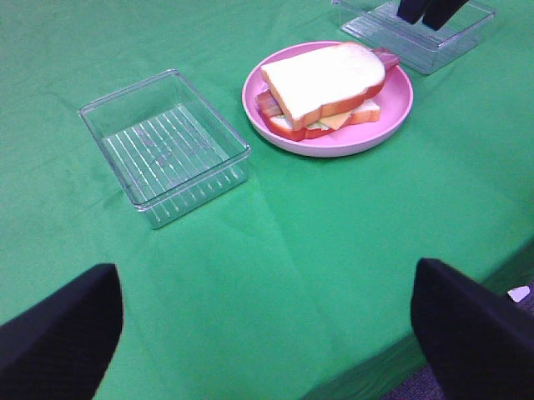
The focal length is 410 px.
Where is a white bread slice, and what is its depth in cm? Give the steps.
Location: (318, 83)
Edges: (276, 98), (379, 60)
Size in pixels = √((379 − 276)² + (98 − 60)²) = 110 px
True size ≈ 14.1 cm
Distance = focal length × true size ÷ size in pixels = 410 × 14.1 ÷ 110 = 52.6 cm
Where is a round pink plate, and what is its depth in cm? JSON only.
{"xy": [353, 139], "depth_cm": 49.6}
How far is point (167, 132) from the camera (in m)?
0.534
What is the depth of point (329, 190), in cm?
45.5
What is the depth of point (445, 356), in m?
0.104
